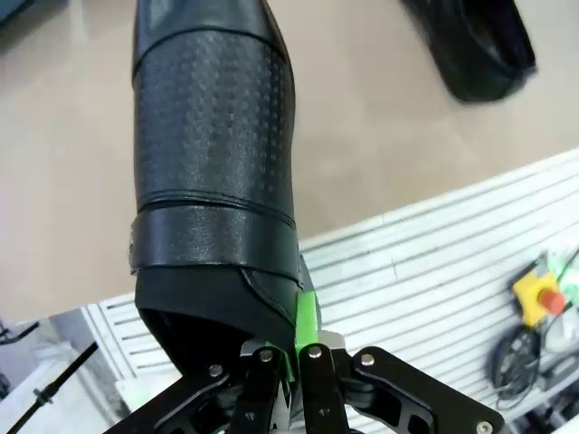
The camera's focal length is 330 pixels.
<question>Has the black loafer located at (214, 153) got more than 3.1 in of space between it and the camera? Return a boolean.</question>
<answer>True</answer>
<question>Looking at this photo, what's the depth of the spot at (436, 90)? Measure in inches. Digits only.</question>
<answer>11.6</answer>
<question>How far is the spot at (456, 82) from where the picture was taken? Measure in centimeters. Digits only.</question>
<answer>27.0</answer>
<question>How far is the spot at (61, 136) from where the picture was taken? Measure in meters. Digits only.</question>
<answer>0.296</answer>
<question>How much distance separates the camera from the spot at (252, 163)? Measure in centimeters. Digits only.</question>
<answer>11.9</answer>
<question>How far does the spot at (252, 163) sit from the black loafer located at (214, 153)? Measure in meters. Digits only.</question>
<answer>0.015</answer>
